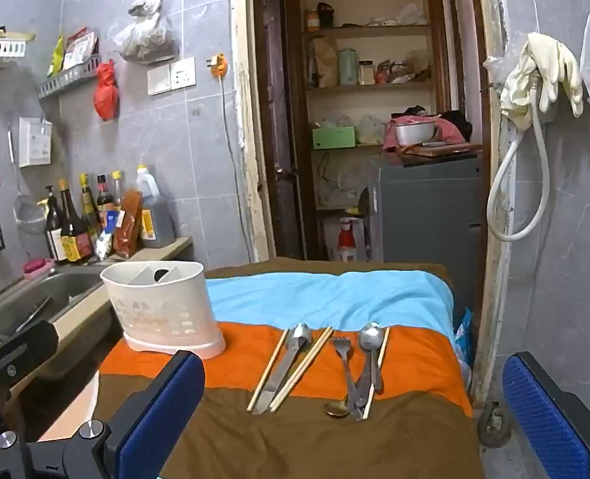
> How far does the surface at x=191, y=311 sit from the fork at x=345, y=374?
219 mm
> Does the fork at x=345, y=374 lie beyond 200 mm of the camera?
yep
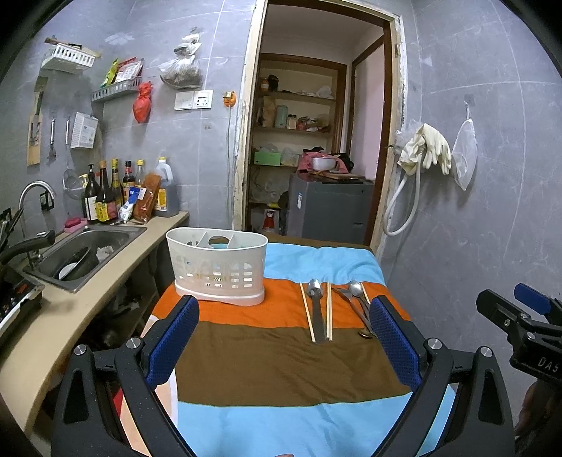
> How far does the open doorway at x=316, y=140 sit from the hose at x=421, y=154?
1522 mm
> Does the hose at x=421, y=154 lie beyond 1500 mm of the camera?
nope
